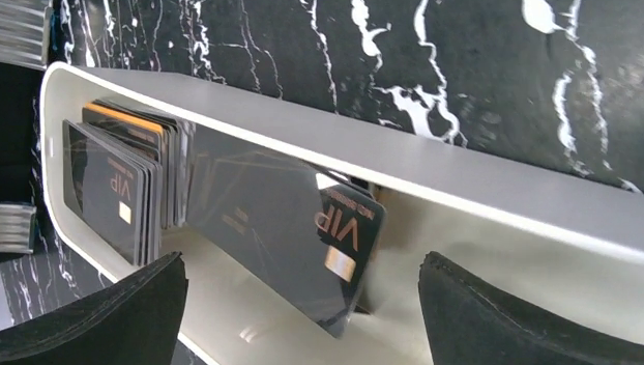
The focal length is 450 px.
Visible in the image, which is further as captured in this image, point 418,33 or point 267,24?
point 267,24

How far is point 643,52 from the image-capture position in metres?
0.146

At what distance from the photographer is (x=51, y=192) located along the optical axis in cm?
26.9

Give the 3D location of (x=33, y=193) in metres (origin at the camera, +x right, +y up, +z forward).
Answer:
(-0.332, -0.012, 0.501)

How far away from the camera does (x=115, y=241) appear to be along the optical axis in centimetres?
23.7

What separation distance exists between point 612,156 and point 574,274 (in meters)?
0.043

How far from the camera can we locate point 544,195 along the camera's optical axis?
12.8 centimetres

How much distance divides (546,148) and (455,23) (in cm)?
6.0

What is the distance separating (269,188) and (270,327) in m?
0.070

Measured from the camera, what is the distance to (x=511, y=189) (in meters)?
0.129

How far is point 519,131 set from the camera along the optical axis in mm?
171

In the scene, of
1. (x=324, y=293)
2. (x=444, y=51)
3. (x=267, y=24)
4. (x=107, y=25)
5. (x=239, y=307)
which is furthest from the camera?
(x=107, y=25)

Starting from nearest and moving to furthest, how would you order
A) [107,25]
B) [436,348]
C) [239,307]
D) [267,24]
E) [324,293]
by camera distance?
1. [436,348]
2. [324,293]
3. [239,307]
4. [267,24]
5. [107,25]

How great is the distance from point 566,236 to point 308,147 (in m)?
0.075

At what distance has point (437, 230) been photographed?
0.193m

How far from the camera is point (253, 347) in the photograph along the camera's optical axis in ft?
0.611

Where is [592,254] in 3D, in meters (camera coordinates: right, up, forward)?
(0.094, -0.025, 0.158)

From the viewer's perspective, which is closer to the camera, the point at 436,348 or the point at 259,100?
the point at 436,348

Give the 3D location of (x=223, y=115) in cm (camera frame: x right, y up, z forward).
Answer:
(-3.8, 2.6, 17.4)

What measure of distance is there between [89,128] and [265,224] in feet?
0.437

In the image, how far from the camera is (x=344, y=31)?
21.5cm

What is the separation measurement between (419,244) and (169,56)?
213mm
